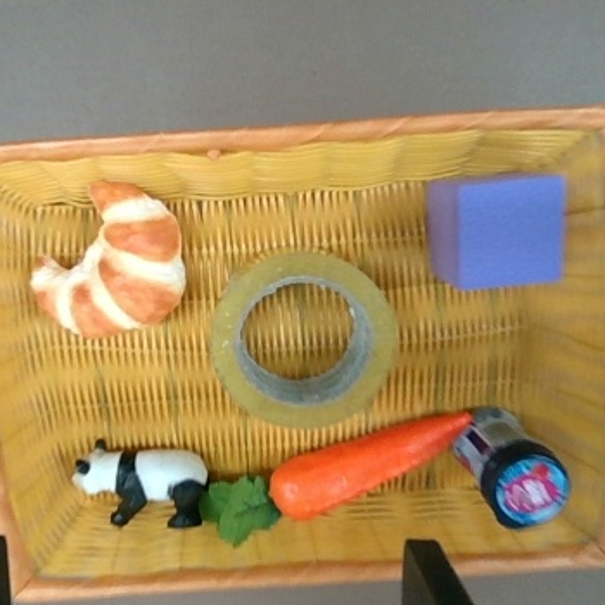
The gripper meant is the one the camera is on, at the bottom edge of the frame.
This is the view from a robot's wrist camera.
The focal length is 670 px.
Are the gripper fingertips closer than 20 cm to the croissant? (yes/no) No
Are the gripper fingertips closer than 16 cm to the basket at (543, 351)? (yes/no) No
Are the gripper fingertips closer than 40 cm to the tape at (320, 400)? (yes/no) Yes
